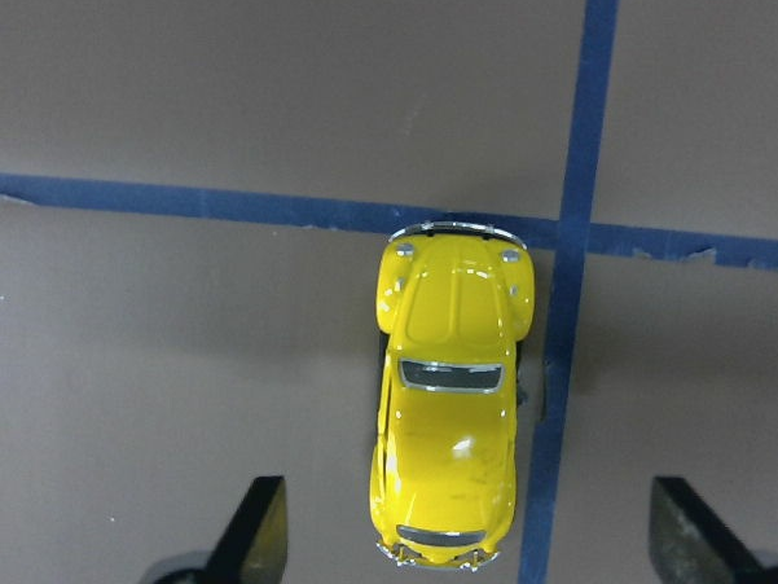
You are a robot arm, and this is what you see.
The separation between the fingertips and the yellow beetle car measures 2.0 cm.
